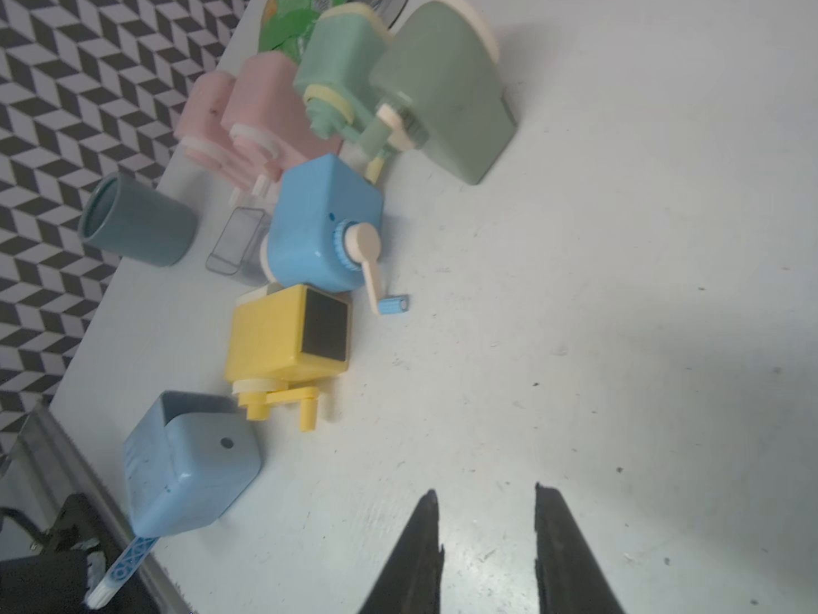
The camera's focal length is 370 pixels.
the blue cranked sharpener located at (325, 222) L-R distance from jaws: 9.0 cm to the left
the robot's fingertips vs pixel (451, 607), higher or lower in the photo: higher
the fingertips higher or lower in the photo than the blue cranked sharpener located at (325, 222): lower
